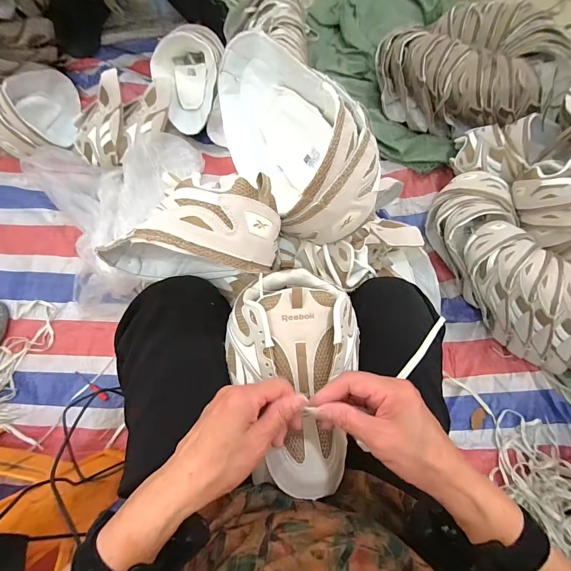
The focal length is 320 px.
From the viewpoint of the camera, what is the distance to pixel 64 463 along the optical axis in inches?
22.91

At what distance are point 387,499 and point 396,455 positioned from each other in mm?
136

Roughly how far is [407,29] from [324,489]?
1.01 m

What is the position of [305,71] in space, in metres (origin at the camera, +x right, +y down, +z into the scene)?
(0.020, -0.219, 0.328)

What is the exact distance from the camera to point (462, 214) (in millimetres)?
692

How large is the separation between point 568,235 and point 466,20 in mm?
651

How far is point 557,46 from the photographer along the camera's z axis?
81.0 centimetres

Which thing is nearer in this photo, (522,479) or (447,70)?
(522,479)

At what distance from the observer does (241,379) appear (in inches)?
14.31

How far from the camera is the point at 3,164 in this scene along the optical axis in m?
0.93

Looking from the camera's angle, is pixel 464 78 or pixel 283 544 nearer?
pixel 283 544

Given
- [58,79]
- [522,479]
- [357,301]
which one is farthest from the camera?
[58,79]

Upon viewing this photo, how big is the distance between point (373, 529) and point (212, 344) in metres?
0.24

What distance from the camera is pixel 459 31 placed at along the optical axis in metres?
0.87

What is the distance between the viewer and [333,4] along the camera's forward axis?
3.307 ft

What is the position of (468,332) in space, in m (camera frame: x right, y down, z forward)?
(0.436, 0.112, 0.761)

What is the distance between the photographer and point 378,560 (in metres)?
0.25

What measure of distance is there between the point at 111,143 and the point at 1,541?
2.569ft

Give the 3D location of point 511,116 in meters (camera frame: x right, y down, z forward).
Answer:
(0.553, -0.413, 0.782)

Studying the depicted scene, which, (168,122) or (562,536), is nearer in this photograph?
(562,536)

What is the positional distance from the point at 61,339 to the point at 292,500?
713 millimetres

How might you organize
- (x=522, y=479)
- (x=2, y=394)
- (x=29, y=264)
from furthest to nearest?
(x=29, y=264)
(x=2, y=394)
(x=522, y=479)

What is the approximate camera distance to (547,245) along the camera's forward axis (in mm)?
681
